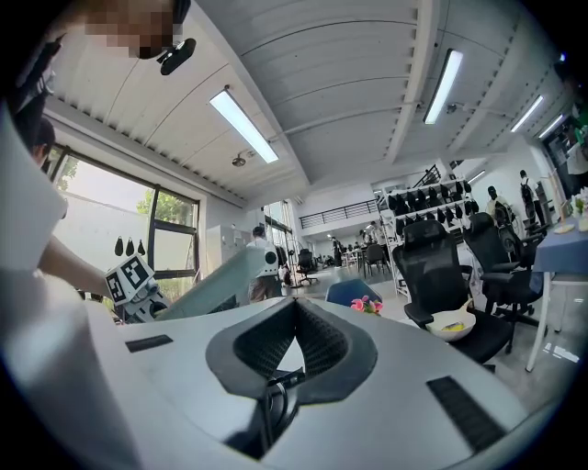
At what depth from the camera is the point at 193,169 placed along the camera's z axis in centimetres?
216.5

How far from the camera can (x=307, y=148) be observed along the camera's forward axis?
2280 millimetres

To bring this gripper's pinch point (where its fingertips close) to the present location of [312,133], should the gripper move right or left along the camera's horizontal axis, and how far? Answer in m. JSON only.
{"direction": "right", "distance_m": 0.302}

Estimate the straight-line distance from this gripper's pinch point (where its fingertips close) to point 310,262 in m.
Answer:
4.499

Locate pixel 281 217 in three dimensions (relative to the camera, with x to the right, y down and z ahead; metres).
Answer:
(-0.468, -0.559, 4.938)

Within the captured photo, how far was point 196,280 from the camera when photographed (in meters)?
2.366

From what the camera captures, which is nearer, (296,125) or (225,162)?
(296,125)

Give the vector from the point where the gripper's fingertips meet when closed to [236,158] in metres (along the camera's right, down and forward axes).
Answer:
(-0.838, -1.136, 1.688)

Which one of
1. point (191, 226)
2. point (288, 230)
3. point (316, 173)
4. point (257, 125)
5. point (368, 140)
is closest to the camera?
point (257, 125)

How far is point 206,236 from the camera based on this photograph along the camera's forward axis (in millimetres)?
2426

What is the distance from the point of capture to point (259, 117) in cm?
153.7

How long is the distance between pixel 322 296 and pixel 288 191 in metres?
2.588

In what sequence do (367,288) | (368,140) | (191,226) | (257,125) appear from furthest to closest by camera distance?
(191,226)
(368,140)
(257,125)
(367,288)

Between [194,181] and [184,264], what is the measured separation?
164.4 centimetres

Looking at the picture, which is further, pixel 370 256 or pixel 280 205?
pixel 280 205

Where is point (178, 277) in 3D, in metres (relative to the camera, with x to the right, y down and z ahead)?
(-2.168, 0.845, 2.084)

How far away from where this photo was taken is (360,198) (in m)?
4.296

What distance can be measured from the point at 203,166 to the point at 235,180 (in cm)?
78.3

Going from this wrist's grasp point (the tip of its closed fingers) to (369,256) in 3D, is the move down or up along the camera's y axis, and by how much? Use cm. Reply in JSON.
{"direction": "down", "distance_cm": 56.1}

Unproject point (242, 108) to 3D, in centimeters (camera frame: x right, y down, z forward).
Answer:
(-53.7, -126.8, 108.7)

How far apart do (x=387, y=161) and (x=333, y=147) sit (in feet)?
4.779

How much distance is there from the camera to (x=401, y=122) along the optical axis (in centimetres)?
158.4

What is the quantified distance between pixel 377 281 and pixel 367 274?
78.2 cm

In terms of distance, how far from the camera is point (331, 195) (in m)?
4.636

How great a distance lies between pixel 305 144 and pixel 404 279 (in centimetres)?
240.5

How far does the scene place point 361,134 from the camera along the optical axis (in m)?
2.019

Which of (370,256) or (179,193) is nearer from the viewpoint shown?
(179,193)
